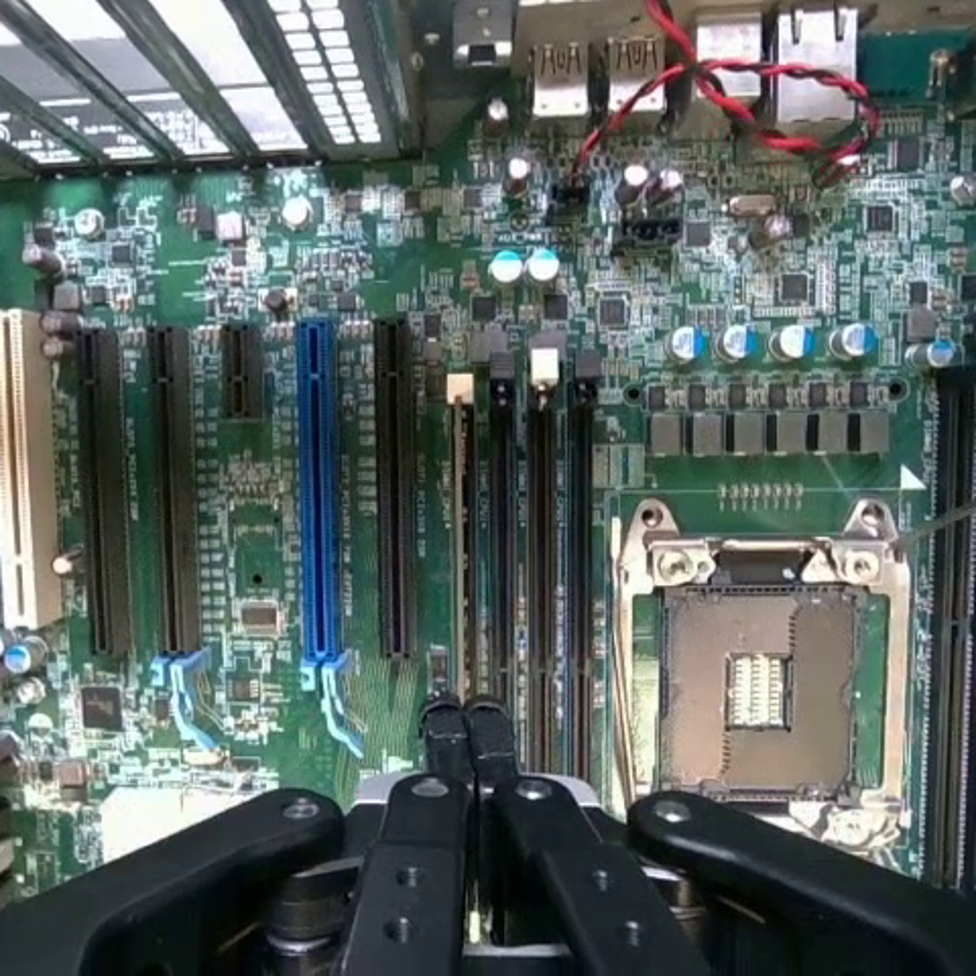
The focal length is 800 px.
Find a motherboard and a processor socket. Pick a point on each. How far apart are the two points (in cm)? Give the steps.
Motherboard: pixel (255, 529), depth ≈ 22.3 cm
Processor socket: pixel (759, 682), depth ≈ 21.2 cm
Difference in the image plane ≈ 14.2 cm
Depth difference = 22.3 - 21.2 = 1.1 cm
Distance = √(difference in the image plane² + depth difference²) = √(14.2² + 1.1²) = 14.2 cm
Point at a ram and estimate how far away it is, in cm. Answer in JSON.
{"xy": [464, 550], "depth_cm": 21.6}
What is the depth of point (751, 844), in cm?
9.5
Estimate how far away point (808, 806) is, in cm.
21.3
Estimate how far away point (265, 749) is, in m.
0.23
